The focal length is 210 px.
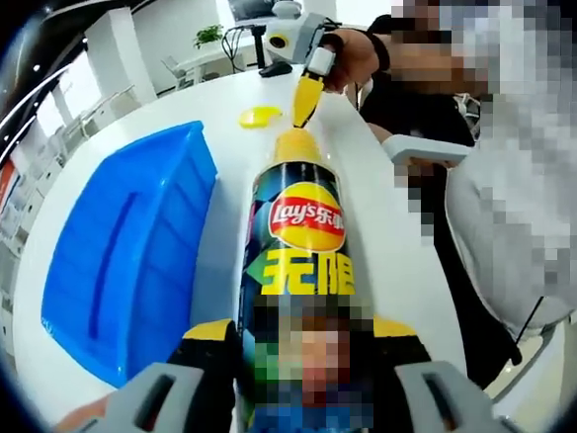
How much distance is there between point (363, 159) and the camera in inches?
8.94

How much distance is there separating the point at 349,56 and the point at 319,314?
264 mm

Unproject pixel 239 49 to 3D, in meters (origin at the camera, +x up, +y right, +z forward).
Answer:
(1.441, -0.445, 1.342)

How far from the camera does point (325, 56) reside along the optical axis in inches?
6.32

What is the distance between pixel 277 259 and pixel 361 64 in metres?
0.246

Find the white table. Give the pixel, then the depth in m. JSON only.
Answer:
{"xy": [392, 237], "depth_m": 0.164}

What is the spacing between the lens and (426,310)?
0.399 feet

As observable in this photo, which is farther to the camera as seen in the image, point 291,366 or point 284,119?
point 284,119

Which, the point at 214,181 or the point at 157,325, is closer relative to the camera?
the point at 157,325

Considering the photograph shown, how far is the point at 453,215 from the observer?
232 mm

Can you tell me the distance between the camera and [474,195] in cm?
18.5

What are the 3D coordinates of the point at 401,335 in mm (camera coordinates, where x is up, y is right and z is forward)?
(-53, 50, 72)

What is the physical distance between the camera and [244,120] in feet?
0.998

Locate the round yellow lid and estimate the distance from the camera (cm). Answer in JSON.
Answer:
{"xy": [259, 117], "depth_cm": 30.2}

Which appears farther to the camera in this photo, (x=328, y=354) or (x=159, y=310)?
(x=159, y=310)

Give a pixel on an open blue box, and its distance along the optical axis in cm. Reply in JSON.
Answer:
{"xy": [124, 247], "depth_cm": 18.6}

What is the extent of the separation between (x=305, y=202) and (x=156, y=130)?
445mm

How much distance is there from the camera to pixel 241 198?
0.689ft

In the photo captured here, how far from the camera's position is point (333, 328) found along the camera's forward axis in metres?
0.074

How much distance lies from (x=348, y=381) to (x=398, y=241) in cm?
13.1
